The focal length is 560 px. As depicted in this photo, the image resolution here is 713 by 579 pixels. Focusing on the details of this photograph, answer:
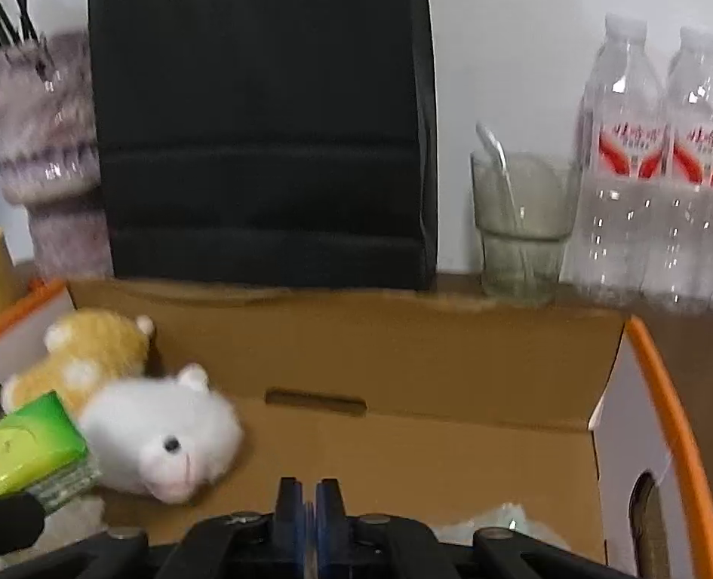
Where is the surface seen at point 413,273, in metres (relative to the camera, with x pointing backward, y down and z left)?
(-0.383, -0.011, -0.039)

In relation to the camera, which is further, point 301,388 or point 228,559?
point 301,388

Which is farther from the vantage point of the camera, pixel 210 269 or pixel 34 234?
pixel 34 234

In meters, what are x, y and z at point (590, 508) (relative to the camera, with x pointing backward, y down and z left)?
(-0.230, 0.098, -0.111)

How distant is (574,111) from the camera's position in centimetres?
42.1

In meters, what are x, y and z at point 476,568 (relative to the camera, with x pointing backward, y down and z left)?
(-0.081, 0.044, -0.020)

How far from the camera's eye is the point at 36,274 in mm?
494

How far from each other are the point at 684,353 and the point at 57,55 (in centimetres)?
54.0

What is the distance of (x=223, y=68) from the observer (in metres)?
0.36

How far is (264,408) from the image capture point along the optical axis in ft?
1.01

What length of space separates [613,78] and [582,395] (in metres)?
0.25

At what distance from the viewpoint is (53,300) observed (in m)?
0.31

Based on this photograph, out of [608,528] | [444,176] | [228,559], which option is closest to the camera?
[228,559]

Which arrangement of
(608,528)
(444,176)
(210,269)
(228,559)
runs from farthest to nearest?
(444,176)
(210,269)
(608,528)
(228,559)

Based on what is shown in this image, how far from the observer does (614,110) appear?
36.5cm

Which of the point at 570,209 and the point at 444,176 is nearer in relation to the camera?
the point at 570,209

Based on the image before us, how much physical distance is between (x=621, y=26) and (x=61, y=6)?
20.64 inches

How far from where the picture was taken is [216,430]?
0.781 feet

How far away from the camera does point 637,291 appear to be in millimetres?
426

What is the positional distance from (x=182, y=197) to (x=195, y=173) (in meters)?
0.02

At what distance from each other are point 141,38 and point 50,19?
23.3cm

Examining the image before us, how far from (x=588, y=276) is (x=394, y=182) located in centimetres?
18.6

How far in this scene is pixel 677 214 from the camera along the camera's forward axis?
15.03 inches
